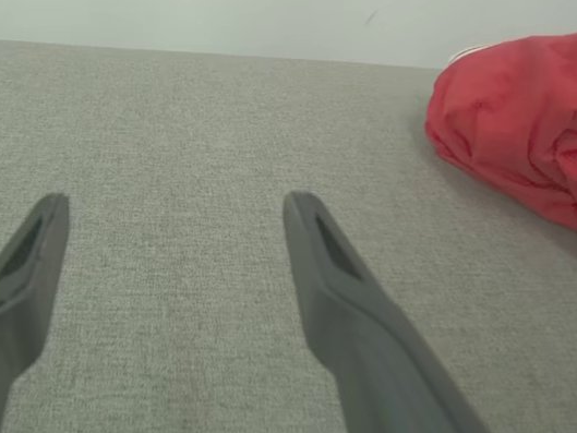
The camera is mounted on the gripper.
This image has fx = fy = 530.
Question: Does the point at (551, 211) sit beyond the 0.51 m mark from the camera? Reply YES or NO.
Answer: NO.

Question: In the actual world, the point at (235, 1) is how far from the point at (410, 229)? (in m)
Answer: Roughly 0.420 m in a straight line.

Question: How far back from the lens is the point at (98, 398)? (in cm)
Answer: It's 17.6 cm away.

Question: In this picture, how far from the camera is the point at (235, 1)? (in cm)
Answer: 59.7 cm, roughly.

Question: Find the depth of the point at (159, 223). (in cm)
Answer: 24.4 cm or so.

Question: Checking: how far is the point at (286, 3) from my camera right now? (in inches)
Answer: I'd estimate 24.1 in.

